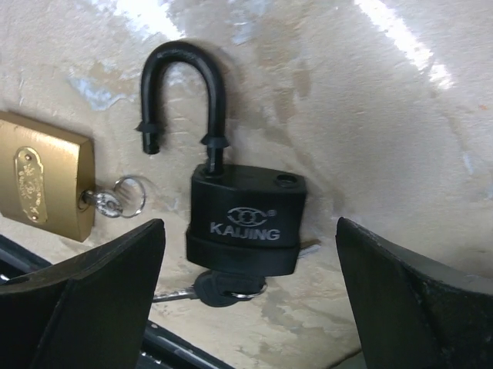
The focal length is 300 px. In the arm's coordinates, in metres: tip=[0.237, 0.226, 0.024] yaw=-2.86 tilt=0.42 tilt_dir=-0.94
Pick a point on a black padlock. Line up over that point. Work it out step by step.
Black padlock: pixel (247, 207)
Going straight down, the gripper lands at: (249, 225)
Gap right in the picture: about 0.001 m
Gap up in the picture: about 0.016 m
Picture right, in the arm's axes = (cos(yaw), sin(yaw)) = (cos(-2.86), sin(-2.86)) = (-0.961, -0.278)
Picture up, in the arm's axes = (-sin(yaw), cos(yaw)) = (0.278, -0.961)
Move = gap right * picture right + gap up * picture up = 0.001 * (-0.961, -0.278) + 0.016 * (0.278, -0.961) = (0.003, -0.016) m
Goal = tip + move = (0.237, 0.226) + (0.003, -0.016) = (0.240, 0.210) m
Length of the move = sqrt(0.003^2 + (-0.016)^2) = 0.016 m
Lined up before the move (within 0.02 m)? 0.016 < 0.02, so yes
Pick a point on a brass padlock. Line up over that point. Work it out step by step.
Brass padlock: pixel (48, 194)
Going straight down, the gripper lands at: (249, 225)
Gap right in the picture: about -0.108 m
Gap up in the picture: about 0.009 m
Picture right, in the arm's axes = (cos(yaw), sin(yaw)) = (cos(-2.86), sin(-2.86)) = (-0.961, -0.278)
Picture up, in the arm's axes = (-sin(yaw), cos(yaw)) = (0.278, -0.961)
Move = gap right * picture right + gap up * picture up = -0.108 * (-0.961, -0.278) + 0.009 * (0.278, -0.961) = (0.106, 0.021) m
Goal = tip + move = (0.237, 0.226) + (0.106, 0.021) = (0.343, 0.247) m
Length of the move = sqrt(0.106^2 + 0.021^2) = 0.108 m
Lined up before the move (within 0.02 m)? 0.108 >= 0.02, so no
